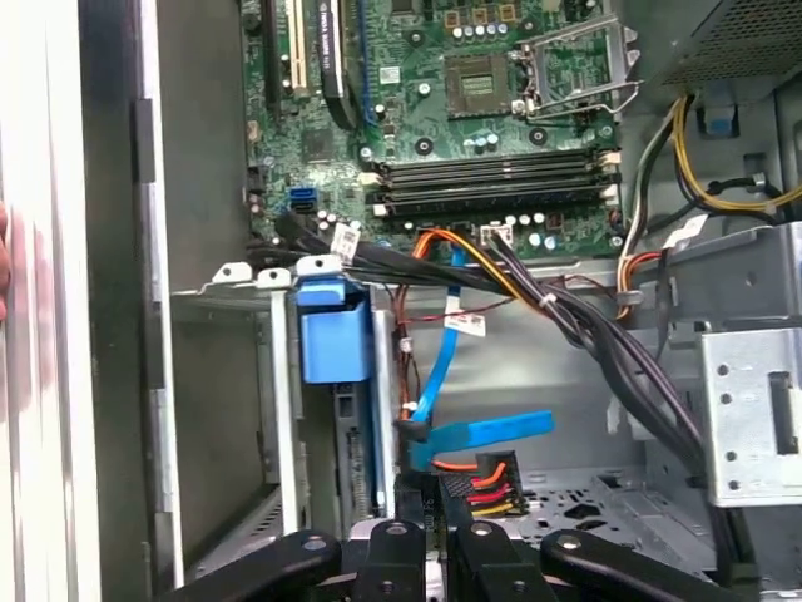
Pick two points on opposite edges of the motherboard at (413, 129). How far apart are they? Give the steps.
Actual size ≈ 24.3 cm
Edges: (247, 129), (615, 129)
Size in pixels = 615 - 247 = 368 px
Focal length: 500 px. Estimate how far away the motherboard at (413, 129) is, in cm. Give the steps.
Distance from the camera = focal length * actual size / size in pixels = 500 * 24.3 / 368 = 33.0 cm
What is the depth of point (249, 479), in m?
0.30
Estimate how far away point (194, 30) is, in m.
0.25
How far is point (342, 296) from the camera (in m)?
0.19
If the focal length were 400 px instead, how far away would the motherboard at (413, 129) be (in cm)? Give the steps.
Distance from the camera = focal length * actual size / size in pixels = 400 * 24.3 / 368 = 26.4 cm
